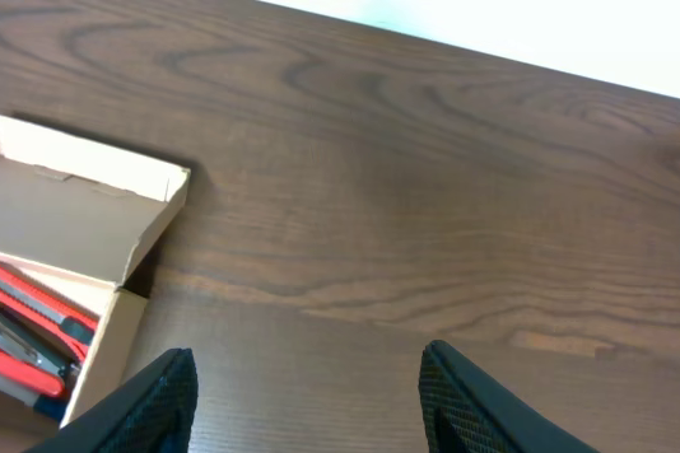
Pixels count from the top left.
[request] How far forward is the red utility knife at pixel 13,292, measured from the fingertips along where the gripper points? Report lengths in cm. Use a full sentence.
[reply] Only counting the approach direction, the red utility knife at pixel 13,292 is forward of the fingertip plane by 23.9 cm.
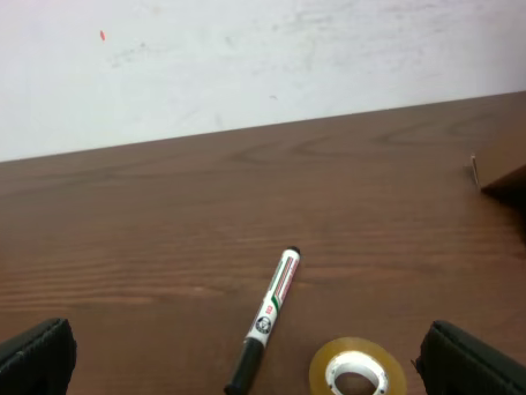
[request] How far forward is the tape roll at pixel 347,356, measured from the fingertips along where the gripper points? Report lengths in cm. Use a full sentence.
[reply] Only counting the approach direction, the tape roll at pixel 347,356 is forward of the fingertip plane by 9.8 cm.
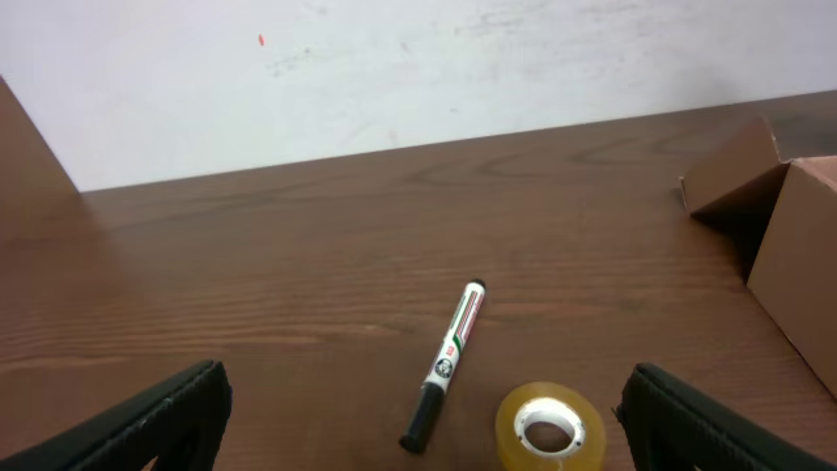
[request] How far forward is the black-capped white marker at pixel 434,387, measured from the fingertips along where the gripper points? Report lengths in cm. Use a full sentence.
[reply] Only counting the approach direction, the black-capped white marker at pixel 434,387 is forward of the fingertip plane by 12.0 cm.
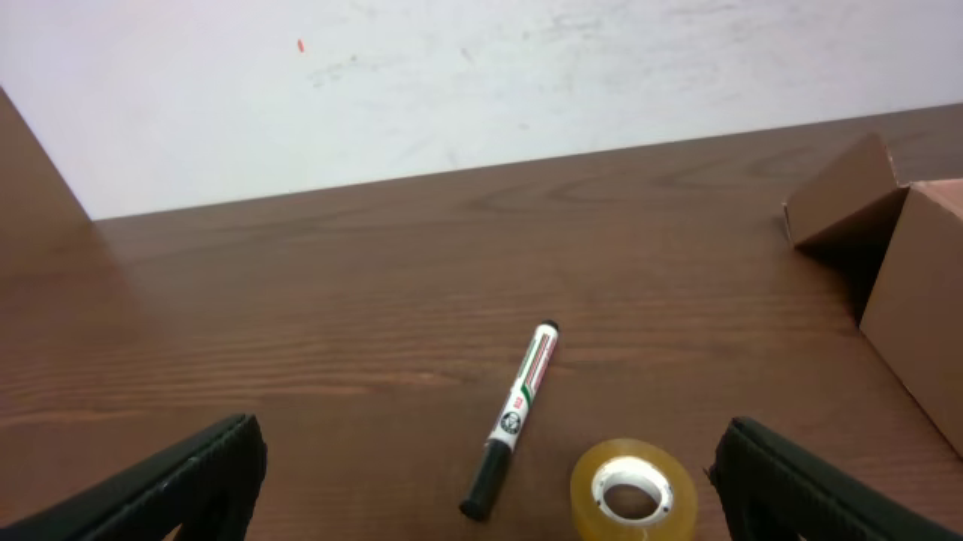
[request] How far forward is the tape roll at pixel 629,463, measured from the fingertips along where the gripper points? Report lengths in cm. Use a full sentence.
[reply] Only counting the approach direction, the tape roll at pixel 629,463 is forward of the fingertip plane by 9.7 cm.
